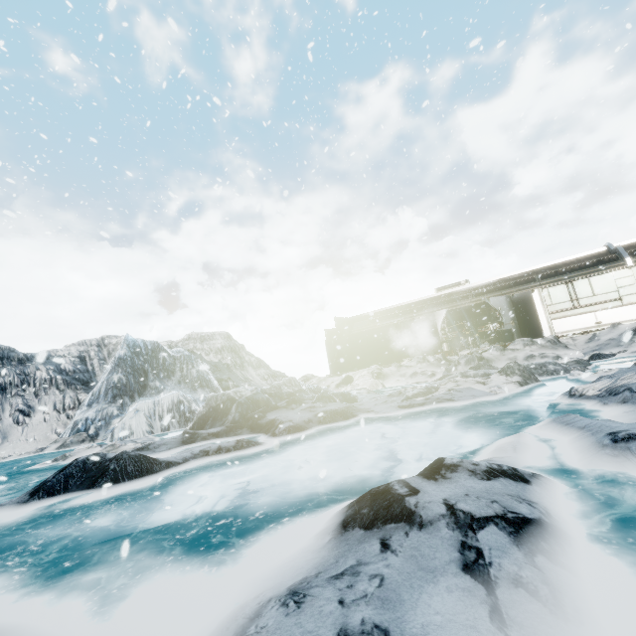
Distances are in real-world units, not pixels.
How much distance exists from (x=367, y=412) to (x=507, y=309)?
47.8ft

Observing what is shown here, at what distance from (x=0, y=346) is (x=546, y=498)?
21.9m

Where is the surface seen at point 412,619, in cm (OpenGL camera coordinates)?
(36, -115, -122)

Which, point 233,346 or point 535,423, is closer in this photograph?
point 535,423

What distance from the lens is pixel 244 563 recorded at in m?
2.14

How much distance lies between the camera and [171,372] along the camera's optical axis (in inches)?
695

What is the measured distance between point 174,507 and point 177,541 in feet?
4.61

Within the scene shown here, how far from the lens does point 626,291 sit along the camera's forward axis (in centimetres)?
1535

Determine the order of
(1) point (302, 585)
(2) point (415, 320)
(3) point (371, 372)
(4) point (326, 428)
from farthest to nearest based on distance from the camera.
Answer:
1. (2) point (415, 320)
2. (3) point (371, 372)
3. (4) point (326, 428)
4. (1) point (302, 585)

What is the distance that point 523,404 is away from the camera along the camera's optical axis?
6.04m

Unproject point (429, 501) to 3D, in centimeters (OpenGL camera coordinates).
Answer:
(67, -109, -189)

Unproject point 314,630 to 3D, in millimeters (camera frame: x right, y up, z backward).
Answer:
(-13, -1197, -1218)

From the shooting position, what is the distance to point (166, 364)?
18.0 meters

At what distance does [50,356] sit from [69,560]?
64.6ft

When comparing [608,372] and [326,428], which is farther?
[608,372]

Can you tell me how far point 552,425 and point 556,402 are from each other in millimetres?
1958

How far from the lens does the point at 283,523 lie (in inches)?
106

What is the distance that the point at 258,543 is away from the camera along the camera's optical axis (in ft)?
8.02

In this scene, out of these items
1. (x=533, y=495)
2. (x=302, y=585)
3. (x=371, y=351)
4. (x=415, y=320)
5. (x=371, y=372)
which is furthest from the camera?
(x=371, y=351)

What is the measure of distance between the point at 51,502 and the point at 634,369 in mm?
8636

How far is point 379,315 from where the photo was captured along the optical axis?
2511 cm

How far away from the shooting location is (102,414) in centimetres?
1316

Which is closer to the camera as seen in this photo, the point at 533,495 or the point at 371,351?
the point at 533,495
